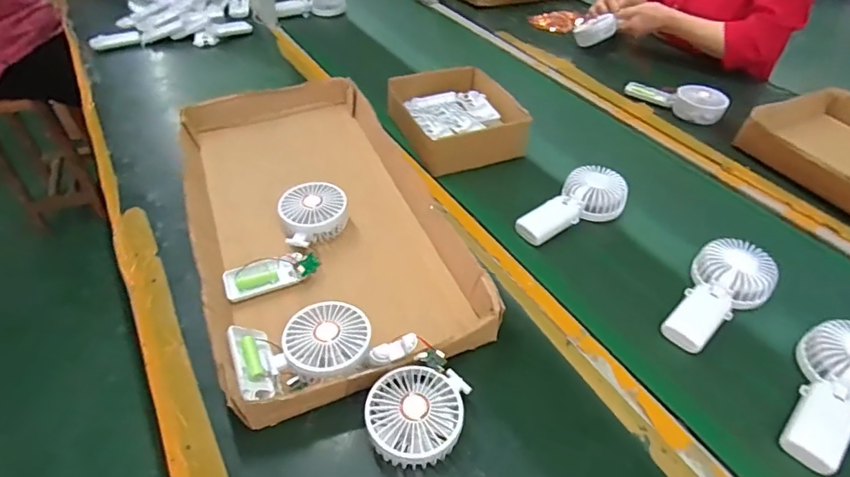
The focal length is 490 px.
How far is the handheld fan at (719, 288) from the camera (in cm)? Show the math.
Edge pixels: (755, 244), (684, 350)
Physical span ≈ 14.9 cm
Span in the image = √((755 − 684)² + (350 − 244)²) = 128 px
Distance from the camera = focal length × physical span ÷ span in the image = 490 × 14.9 ÷ 128 = 57.0 cm
